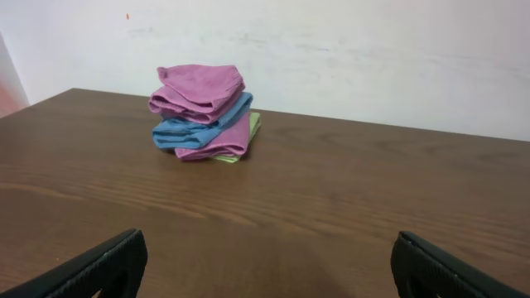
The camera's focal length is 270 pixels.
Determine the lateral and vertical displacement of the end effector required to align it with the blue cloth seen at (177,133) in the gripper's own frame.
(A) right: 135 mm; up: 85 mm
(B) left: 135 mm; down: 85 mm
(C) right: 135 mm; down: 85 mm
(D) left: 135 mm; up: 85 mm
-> B
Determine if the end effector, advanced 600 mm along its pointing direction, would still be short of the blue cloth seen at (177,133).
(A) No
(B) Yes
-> A
